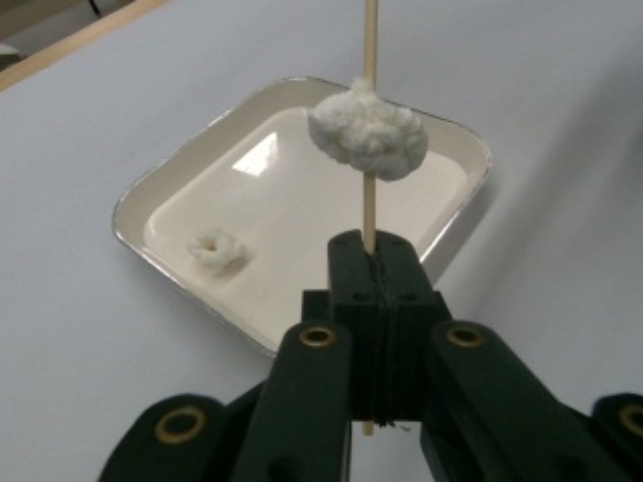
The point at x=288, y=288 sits 19 cm from the camera.
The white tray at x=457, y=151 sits 23 cm from the camera.
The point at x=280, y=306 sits 19 cm from the camera.
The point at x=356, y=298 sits 8 cm from the camera.
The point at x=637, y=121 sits 23 cm from the camera.
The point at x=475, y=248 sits 20 cm from the camera.
